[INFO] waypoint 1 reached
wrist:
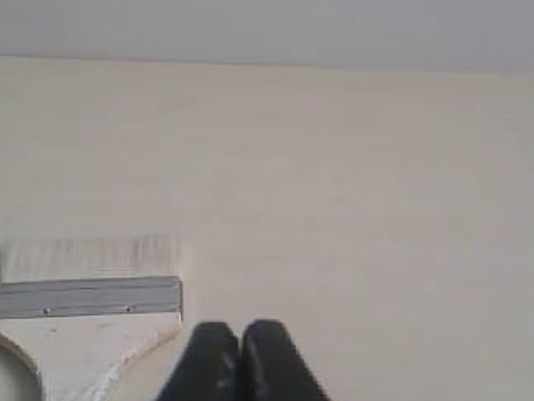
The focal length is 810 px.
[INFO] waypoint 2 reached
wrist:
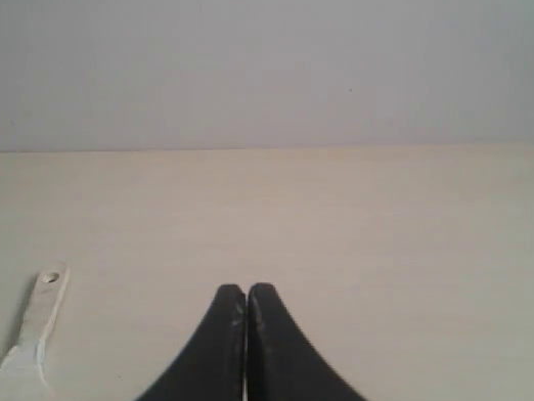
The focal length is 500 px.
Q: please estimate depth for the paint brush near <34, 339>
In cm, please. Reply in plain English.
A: Maybe 38.7 centimetres.
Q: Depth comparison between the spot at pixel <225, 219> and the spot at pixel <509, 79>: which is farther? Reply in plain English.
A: The spot at pixel <509, 79> is more distant.
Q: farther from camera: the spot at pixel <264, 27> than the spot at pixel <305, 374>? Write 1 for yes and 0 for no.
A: 1
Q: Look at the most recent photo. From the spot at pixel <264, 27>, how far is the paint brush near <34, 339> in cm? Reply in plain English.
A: They're about 41.9 centimetres apart.
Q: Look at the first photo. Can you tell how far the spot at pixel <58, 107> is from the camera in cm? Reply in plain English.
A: The spot at pixel <58, 107> sits about 60.7 centimetres away.
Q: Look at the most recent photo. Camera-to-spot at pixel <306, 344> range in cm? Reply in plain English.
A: Roughly 9.2 centimetres.
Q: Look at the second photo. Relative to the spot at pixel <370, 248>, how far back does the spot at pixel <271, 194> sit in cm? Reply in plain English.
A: by 8.9 centimetres
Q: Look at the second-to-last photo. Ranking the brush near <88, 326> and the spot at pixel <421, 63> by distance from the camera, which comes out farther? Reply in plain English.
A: That would be the spot at pixel <421, 63>.
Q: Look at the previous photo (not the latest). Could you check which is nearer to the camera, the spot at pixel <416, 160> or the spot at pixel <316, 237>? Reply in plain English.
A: I'd say the spot at pixel <316, 237>.
